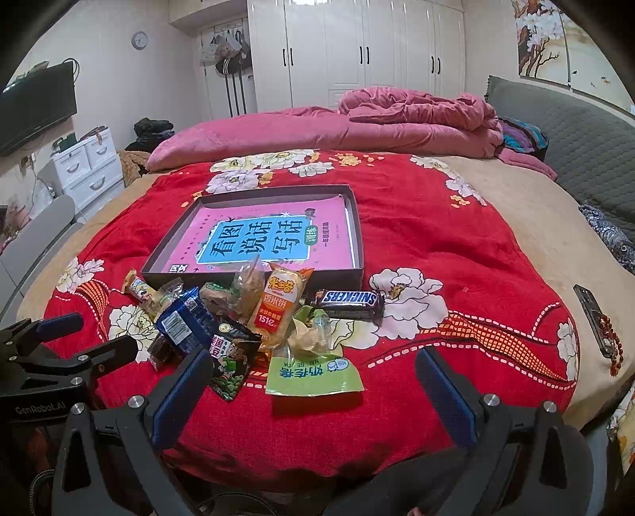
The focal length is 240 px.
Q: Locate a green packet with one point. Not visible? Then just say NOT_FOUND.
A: x=312, y=373
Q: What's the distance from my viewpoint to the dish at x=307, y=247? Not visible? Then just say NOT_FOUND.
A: NOT_FOUND
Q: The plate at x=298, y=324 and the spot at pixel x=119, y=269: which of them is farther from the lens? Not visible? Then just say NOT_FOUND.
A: NOT_FOUND
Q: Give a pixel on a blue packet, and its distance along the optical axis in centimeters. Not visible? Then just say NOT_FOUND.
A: x=185, y=322, 21 cm
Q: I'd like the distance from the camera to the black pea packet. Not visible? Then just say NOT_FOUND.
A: ~20 cm
